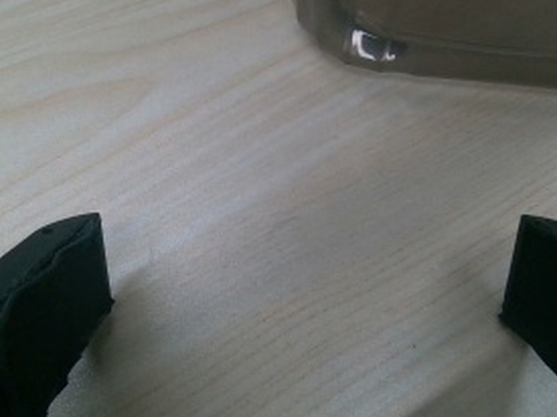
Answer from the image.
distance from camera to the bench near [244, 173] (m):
0.118
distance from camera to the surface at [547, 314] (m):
0.079
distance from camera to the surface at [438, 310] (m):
0.103
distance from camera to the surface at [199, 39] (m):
0.139
